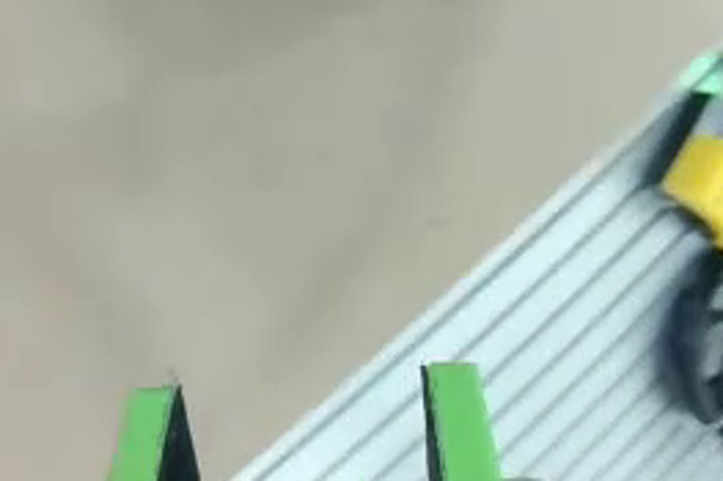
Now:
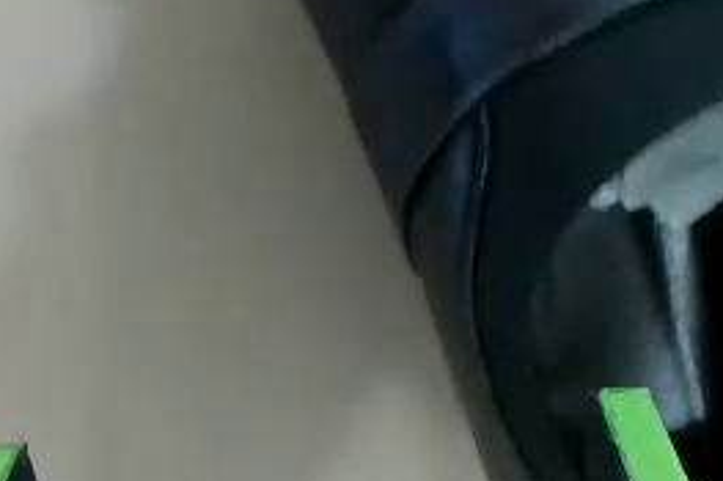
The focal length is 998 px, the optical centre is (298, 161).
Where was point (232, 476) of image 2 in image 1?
out of view
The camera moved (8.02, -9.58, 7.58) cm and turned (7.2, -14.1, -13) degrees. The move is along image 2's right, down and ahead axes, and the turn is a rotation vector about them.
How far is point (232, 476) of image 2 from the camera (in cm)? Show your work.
Match in image 1: out of view, so can't triangulate
Depth ≈ 23.4 cm
